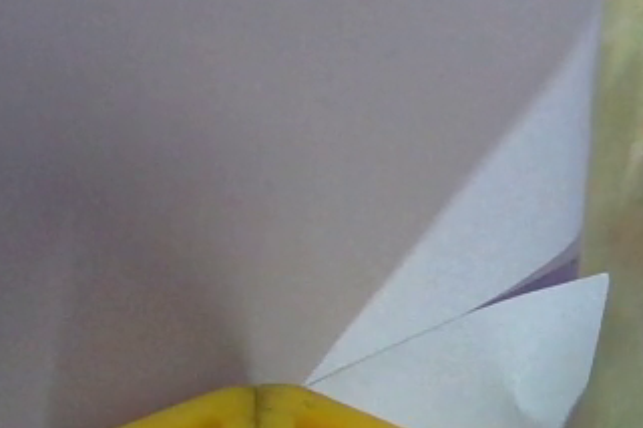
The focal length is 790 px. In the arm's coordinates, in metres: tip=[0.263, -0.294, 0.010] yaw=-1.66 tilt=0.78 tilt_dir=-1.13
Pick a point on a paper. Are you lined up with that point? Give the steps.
Paper: pixel (228, 11)
Going straight down, the gripper lands at: (256, 376)
Error right in the image ≈ -0.006 m
Error up in the image ≈ 0.044 m
Image right, in the arm's axes = (cos(yaw), sin(yaw)) = (cos(-1.66), sin(-1.66)) = (-0.089, -0.996)
Image up, in the arm's axes = (-sin(yaw), cos(yaw)) = (0.996, -0.089)
Move = error right × image right + error up × image up = -0.006 × (-0.089, -0.996) + 0.044 × (0.996, -0.089) = (0.044, 0.002) m
Goal = tip + move = (0.263, -0.294) + (0.044, 0.002) = (0.307, -0.292) m
Length of the move = √(0.044² + 0.002²) = 0.044 m
Lined up (within 0.02 m)? 0.044 ≥ 0.02, so no
